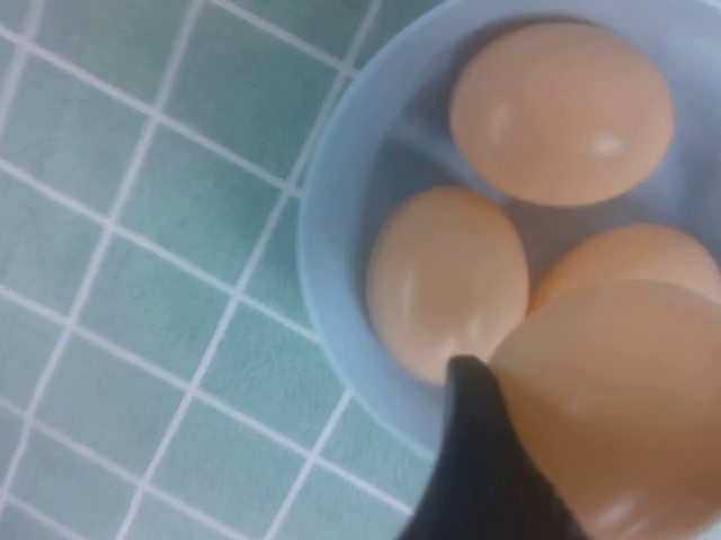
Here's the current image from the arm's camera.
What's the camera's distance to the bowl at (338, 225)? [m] 0.185
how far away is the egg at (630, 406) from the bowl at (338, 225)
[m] 0.101
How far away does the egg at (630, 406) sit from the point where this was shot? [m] 0.101
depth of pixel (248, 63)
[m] 0.210
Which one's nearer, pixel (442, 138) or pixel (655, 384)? pixel (655, 384)
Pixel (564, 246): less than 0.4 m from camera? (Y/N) Y.
